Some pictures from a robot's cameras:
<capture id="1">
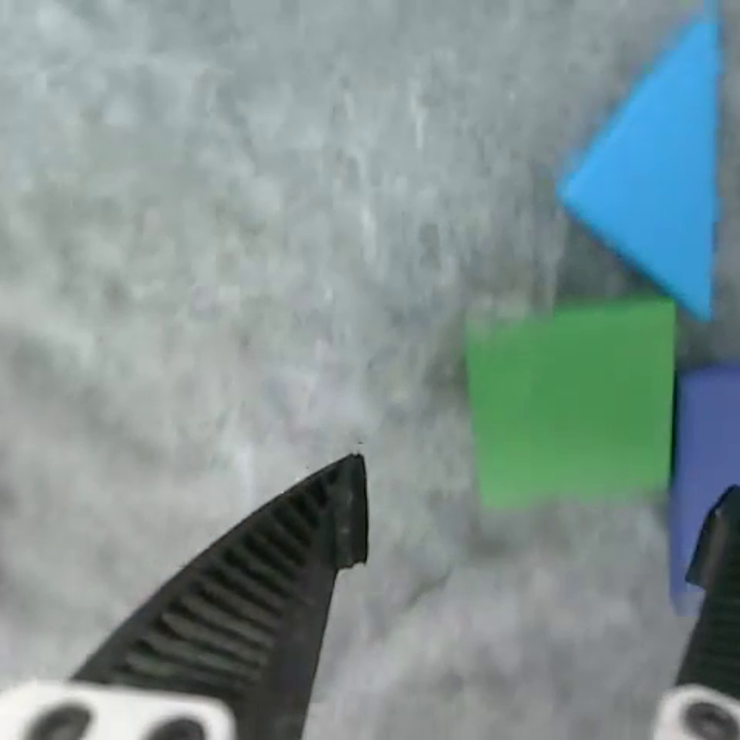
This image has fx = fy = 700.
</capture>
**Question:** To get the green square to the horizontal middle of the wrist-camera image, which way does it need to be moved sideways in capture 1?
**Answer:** left

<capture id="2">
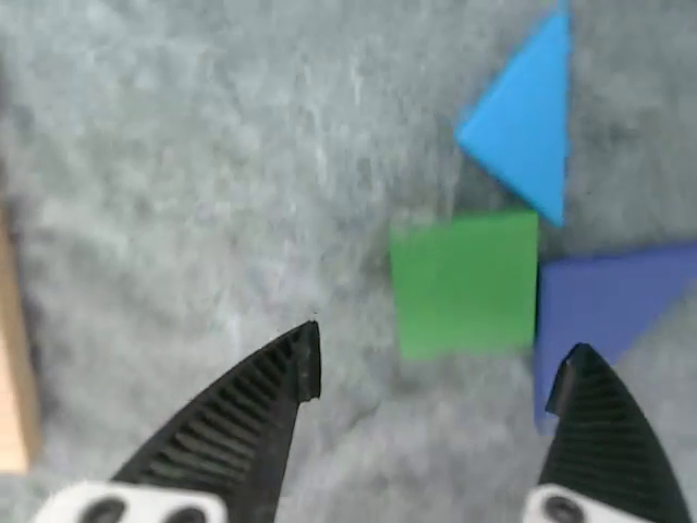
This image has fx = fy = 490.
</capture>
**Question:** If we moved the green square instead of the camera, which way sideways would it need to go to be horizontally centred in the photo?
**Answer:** left

